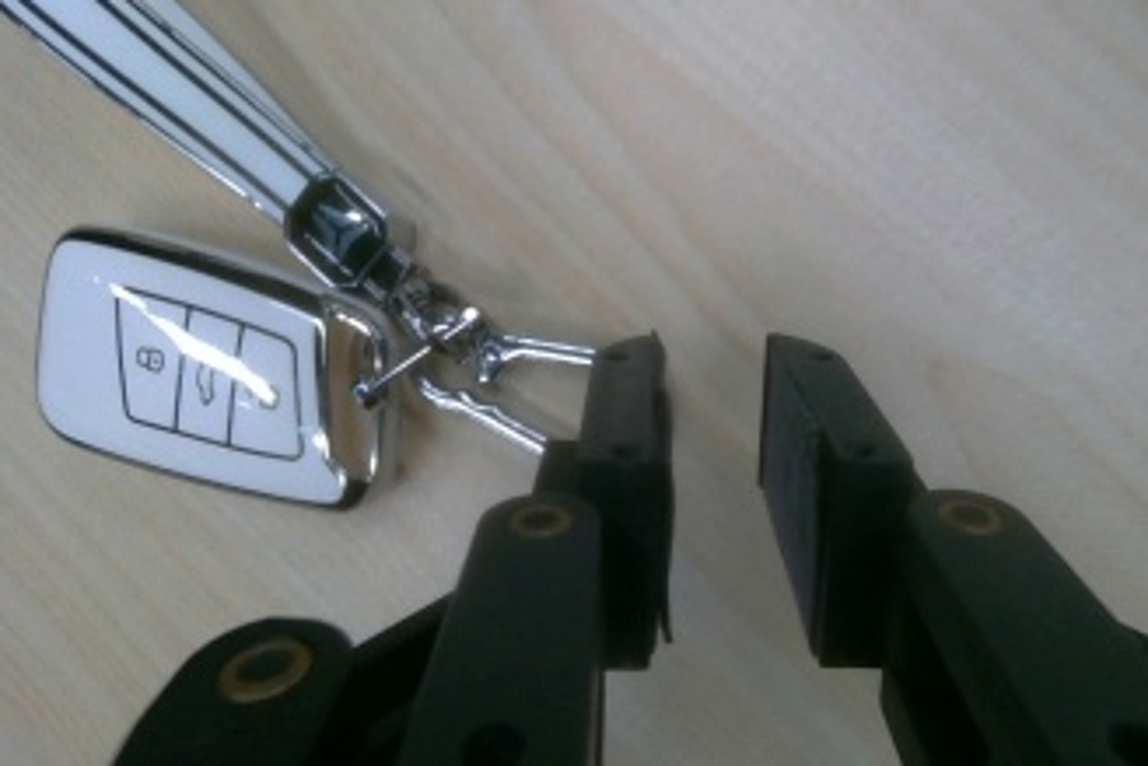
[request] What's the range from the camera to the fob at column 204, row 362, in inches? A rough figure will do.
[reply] 5
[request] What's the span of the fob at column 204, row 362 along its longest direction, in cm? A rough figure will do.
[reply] 6
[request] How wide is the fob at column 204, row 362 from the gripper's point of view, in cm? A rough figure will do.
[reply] 4
